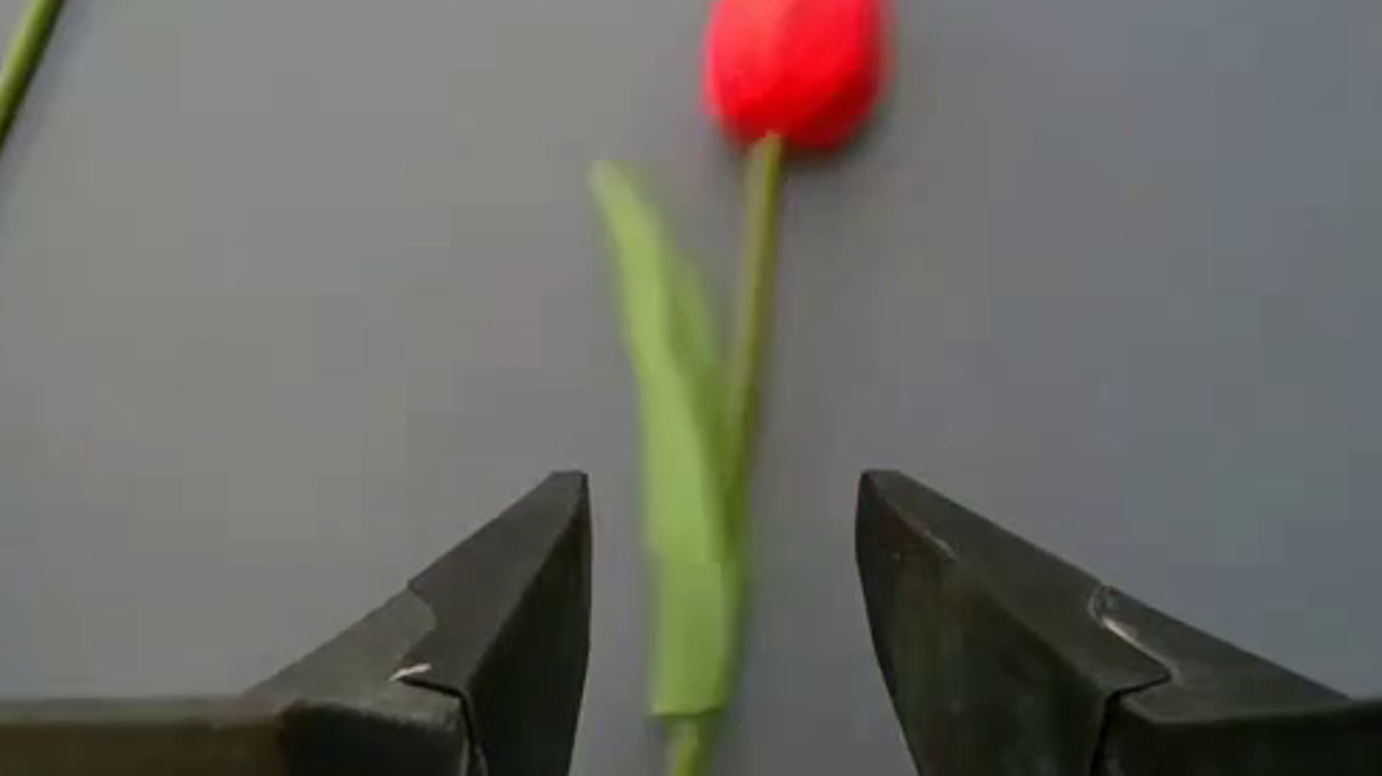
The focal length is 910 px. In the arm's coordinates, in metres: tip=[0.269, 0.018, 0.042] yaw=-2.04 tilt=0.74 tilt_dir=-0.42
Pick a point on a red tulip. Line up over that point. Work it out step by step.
Red tulip: at (794, 21)
Going straight down, the gripper lands at: (714, 579)
Gap right in the picture ~ 0.016 m
Gap up in the picture ~ 0.090 m
Picture right, in the arm's axes = (cos(yaw), sin(yaw)) = (cos(-2.04), sin(-2.04)) = (-0.452, -0.892)
Picture up, in the arm's axes = (-sin(yaw), cos(yaw)) = (0.892, -0.452)
Move = gap right * picture right + gap up * picture up = 0.016 * (-0.452, -0.892) + 0.090 * (0.892, -0.452) = (0.073, -0.055) m
Goal = tip + move = (0.269, 0.018) + (0.073, -0.055) = (0.342, -0.037) m
Length of the move = sqrt(0.073**2 + (-0.055)**2) = 0.091 m
Lined up to begin with (within 0.02 m)? 0.091 >= 0.02, so no
